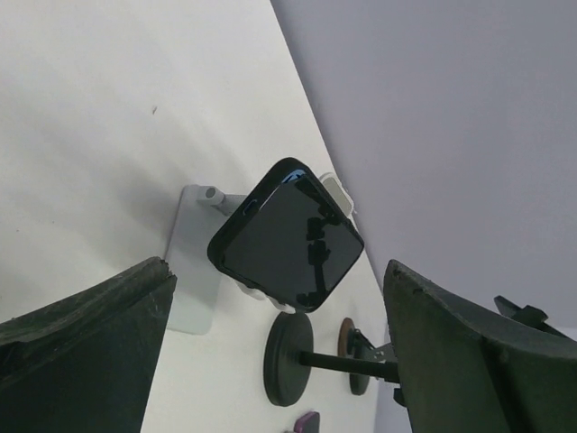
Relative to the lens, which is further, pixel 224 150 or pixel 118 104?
pixel 224 150

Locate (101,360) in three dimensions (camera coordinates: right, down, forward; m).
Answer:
(-0.045, 0.035, 0.094)

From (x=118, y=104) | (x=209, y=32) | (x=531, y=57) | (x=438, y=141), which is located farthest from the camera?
(x=438, y=141)

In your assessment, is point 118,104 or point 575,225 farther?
point 575,225

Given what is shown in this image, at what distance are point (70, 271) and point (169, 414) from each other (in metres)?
0.14

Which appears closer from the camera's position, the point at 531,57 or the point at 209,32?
the point at 209,32

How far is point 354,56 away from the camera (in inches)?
19.51

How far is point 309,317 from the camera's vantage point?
548 mm

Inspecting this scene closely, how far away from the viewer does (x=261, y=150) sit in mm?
429

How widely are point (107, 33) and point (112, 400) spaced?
0.23 m

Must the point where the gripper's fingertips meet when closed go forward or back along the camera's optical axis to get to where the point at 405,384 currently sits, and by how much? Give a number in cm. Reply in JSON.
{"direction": "back", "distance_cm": 3.2}

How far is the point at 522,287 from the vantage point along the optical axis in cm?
83.9

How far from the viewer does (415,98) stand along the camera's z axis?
0.53m

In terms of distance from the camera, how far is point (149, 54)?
11.00 inches

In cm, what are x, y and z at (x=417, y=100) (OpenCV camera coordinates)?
(17.4, -15.6, 52.7)

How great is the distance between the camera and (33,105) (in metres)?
0.20

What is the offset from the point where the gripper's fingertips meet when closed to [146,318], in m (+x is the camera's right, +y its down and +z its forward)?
(-0.040, 0.014, -0.028)

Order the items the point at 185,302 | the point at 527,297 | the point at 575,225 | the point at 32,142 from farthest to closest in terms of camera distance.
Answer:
the point at 527,297
the point at 575,225
the point at 185,302
the point at 32,142

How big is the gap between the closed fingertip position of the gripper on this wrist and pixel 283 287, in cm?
12.1

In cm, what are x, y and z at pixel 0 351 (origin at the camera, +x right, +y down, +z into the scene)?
(-4.7, 2.2, 6.3)

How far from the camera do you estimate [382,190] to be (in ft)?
2.28

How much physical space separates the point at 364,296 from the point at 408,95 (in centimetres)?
45.4

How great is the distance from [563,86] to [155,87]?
46.5cm

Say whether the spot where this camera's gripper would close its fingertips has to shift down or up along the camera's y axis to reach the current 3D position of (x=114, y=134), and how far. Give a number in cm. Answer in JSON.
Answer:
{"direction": "up", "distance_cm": 7.0}

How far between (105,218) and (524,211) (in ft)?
2.15

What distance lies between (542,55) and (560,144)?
0.485 ft

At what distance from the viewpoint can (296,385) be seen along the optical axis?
0.46 meters
